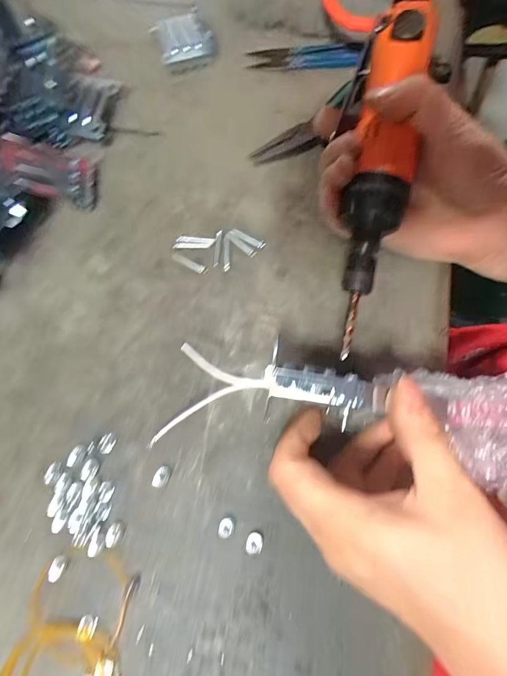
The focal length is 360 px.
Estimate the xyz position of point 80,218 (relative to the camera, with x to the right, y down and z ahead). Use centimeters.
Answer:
(-13.2, -9.2, 27.0)

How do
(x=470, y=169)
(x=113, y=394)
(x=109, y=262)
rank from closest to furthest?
(x=470, y=169)
(x=113, y=394)
(x=109, y=262)

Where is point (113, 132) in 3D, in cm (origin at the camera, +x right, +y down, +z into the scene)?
(-11.7, -17.3, 29.4)

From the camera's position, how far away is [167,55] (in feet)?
0.99

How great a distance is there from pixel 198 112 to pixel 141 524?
1.043 ft

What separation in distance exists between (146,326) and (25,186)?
0.14m

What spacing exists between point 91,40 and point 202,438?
370mm

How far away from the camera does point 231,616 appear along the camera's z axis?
204 mm

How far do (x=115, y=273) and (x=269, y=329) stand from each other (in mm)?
121

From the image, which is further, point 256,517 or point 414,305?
point 414,305

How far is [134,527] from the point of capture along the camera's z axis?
0.702 ft

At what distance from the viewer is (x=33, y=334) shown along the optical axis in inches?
9.76

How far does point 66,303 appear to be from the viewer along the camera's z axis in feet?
0.83

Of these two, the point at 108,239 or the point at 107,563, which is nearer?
the point at 107,563

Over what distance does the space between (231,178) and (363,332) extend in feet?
0.52

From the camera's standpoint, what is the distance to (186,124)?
11.75 inches

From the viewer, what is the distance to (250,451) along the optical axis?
8.95 inches

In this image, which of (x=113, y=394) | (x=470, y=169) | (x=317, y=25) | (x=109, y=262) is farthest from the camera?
(x=317, y=25)

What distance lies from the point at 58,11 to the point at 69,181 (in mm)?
206

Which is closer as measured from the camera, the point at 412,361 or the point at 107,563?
the point at 107,563

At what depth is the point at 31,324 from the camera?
0.25 meters

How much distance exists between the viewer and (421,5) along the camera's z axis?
20.5 centimetres

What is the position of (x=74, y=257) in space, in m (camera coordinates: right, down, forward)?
(-0.134, -0.061, 0.264)
